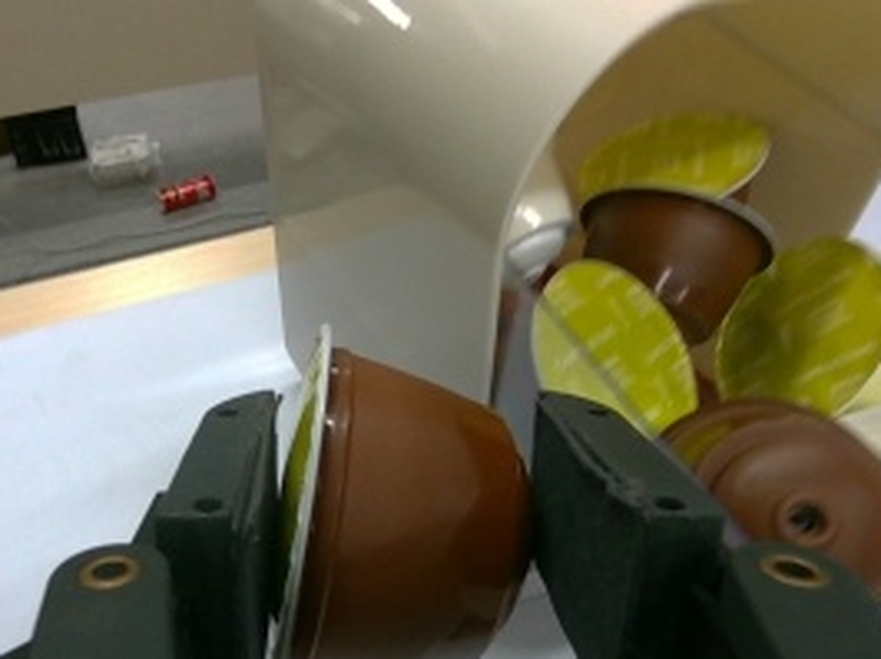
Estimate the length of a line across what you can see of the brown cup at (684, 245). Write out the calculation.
Physical size: about 4.2 cm
Edges: (616, 188), (738, 291)
Size in the image = sqrt((738 - 616)^2 + (291 - 188)^2) = 160 px
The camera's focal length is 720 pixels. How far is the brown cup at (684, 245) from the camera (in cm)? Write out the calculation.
Depth = focal length * physical size / size in the image = 720 * 4.2 / 160 = 18.9 cm
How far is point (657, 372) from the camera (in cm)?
17.3
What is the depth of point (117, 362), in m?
0.379
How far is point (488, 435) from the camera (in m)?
0.097
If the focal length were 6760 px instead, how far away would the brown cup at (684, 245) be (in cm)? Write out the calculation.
Depth = focal length * physical size / size in the image = 6760 * 4.2 / 160 = 177.4 cm
